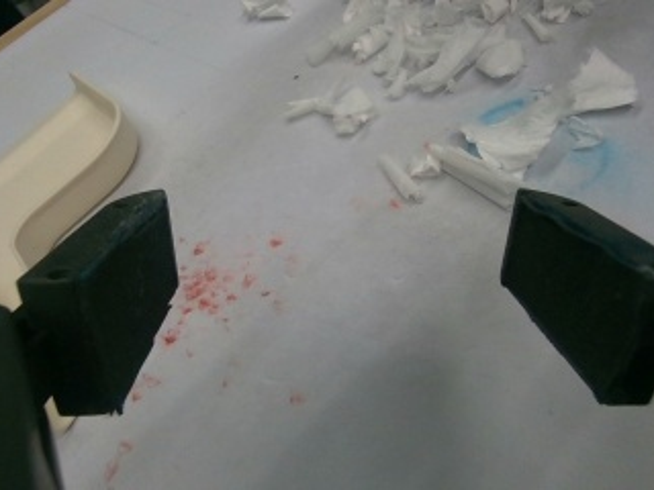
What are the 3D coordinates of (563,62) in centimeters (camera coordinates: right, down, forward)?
(9.3, -7.2, 17.6)

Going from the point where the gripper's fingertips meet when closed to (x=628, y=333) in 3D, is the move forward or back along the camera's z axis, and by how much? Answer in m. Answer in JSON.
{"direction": "back", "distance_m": 0.035}

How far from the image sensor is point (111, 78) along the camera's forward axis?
0.885 ft

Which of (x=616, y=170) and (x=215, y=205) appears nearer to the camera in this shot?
(x=616, y=170)

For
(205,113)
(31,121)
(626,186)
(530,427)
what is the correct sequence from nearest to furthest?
(530,427)
(626,186)
(205,113)
(31,121)

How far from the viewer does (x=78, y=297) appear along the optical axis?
2.53 inches

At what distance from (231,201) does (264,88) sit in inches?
2.78

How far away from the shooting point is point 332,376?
13.3 centimetres

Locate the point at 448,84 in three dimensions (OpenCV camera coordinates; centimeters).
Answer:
(5.1, -6.7, 18.6)

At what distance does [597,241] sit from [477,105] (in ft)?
0.373

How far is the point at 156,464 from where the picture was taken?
0.433ft

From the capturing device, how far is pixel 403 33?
21.0cm

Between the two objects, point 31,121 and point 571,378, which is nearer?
point 571,378

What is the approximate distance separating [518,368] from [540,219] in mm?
49

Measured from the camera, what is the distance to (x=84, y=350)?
6.7 centimetres

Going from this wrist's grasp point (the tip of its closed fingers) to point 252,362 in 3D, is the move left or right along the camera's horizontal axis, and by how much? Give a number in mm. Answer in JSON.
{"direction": "left", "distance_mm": 26}

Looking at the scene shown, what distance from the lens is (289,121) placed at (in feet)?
0.659

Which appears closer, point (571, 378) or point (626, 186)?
point (571, 378)

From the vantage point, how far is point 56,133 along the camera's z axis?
9.62 inches

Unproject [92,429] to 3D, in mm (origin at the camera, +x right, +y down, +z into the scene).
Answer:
(-77, 61, 143)

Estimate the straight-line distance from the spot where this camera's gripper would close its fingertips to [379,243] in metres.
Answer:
0.048

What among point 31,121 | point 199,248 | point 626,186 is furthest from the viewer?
point 31,121

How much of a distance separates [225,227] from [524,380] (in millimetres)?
117

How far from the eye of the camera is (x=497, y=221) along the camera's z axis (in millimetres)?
146

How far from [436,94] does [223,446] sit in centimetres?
15.4

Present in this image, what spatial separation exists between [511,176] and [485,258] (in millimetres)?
32

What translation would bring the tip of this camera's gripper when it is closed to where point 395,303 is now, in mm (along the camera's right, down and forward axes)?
(19, 23, 32)
